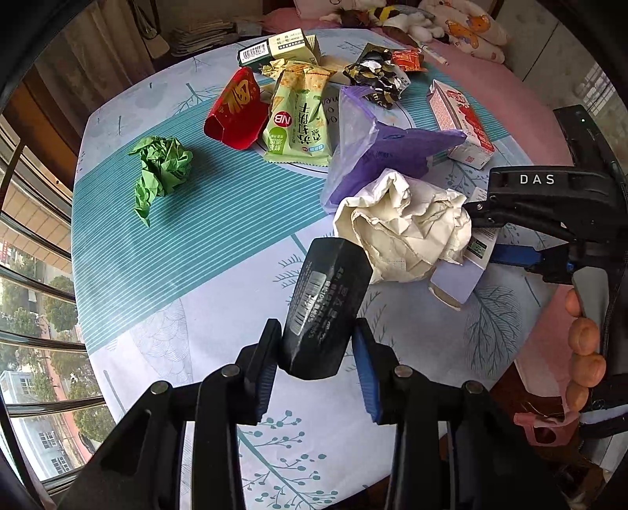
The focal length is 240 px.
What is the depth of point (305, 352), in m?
0.104
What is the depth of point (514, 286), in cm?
18.8
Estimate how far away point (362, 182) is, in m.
0.145
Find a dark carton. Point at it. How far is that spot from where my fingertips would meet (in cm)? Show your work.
Where the fingertips would meet: pixel (312, 328), depth ≈ 13.1 cm
Dark carton: pixel (323, 309), depth ≈ 10.5 cm
Ahead = object depth - fingertip depth = 10.5 - 13.1 = -2.6 cm
Right of the fingertips ≈ 0.5 cm
Down from the fingertips ≈ -1.5 cm
Straight-line distance = sqrt(ahead^2 + right^2 + down^2) = sqrt((-2.6)^2 + 0.5^2 + (-1.5)^2) = 3.0 cm
